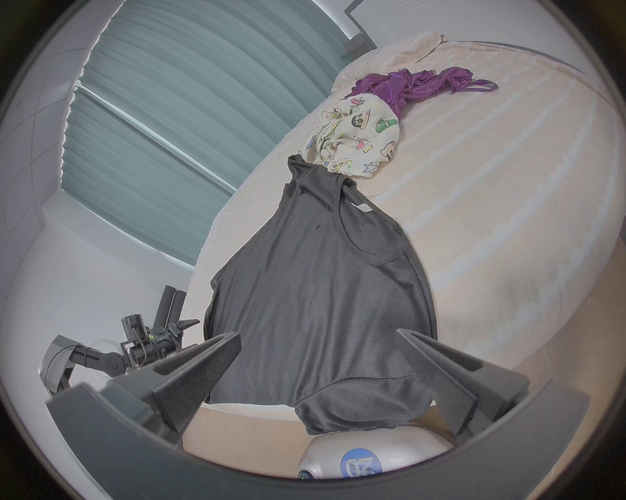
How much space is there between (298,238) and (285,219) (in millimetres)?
94

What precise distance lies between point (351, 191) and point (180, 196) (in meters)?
2.08

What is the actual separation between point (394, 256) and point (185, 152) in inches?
76.87

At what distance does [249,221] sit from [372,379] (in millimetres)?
636

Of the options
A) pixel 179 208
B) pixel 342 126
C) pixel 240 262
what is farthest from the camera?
pixel 179 208

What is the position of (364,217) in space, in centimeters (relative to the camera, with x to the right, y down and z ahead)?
(7.8, -5.0, 24.9)

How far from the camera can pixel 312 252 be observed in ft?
0.97

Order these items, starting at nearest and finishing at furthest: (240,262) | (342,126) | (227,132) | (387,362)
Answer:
1. (387,362)
2. (342,126)
3. (240,262)
4. (227,132)

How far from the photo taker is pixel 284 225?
1.318ft

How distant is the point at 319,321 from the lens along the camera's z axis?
0.22 m

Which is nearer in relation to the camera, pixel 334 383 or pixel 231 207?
pixel 334 383

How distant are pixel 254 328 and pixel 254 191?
2.401 ft

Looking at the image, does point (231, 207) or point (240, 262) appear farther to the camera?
point (231, 207)

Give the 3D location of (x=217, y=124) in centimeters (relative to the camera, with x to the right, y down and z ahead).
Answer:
(-84.9, -112.4, 115.9)

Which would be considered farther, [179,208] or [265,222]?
[179,208]

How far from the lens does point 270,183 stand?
2.292ft

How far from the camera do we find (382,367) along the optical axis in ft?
0.47

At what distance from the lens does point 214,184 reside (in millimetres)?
1564

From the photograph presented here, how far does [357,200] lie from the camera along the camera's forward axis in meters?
0.27

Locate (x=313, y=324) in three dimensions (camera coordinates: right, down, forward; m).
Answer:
(0.002, 0.102, 0.222)

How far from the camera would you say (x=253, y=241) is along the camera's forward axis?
1.625 ft

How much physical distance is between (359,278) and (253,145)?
1.67 m

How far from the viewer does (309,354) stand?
20.3 centimetres
